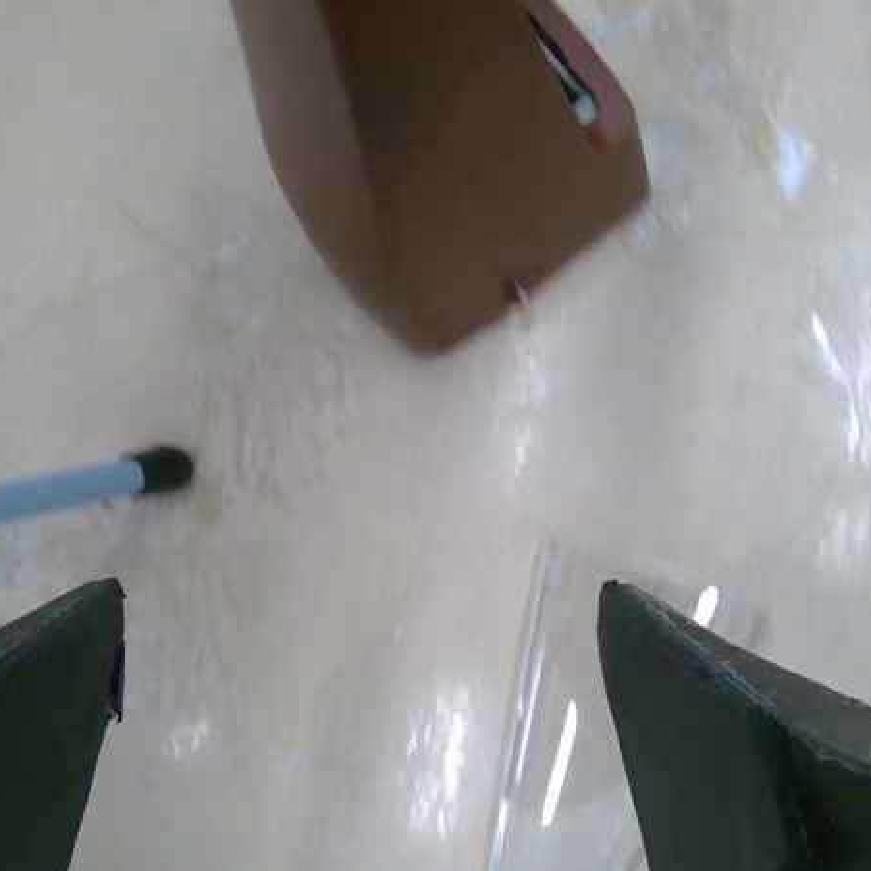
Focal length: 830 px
the brown metronome seen at 444,110 left-right relation to gripper - right
distance camera to the brown metronome seen at 444,110 - 18.6cm
